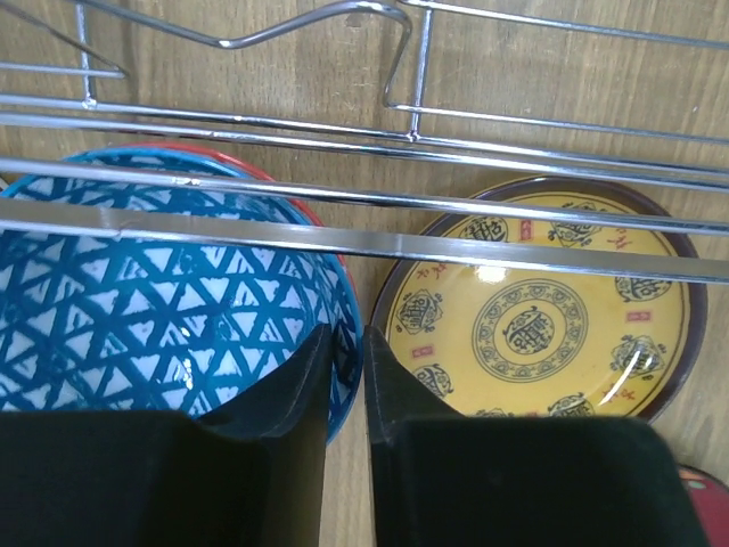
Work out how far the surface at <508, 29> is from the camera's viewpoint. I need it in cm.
About 16.8 cm.

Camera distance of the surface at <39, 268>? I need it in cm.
Estimated at 14.6 cm.

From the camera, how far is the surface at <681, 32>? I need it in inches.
Estimated at 6.7 in.

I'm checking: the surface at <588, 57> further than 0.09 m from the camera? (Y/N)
Y

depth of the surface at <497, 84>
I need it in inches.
Approximately 6.9 in.

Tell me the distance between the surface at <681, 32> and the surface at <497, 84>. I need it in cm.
Roughly 7.3 cm in a straight line.

